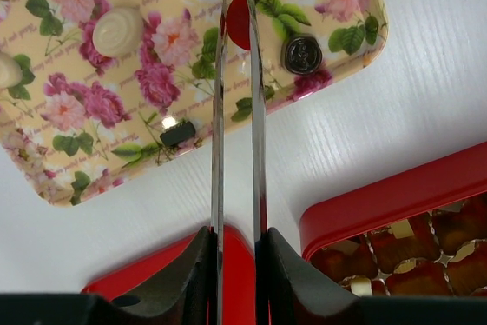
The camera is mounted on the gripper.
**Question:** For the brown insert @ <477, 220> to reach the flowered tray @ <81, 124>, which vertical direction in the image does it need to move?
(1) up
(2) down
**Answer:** 1

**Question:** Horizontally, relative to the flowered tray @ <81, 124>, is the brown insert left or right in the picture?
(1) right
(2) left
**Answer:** 1

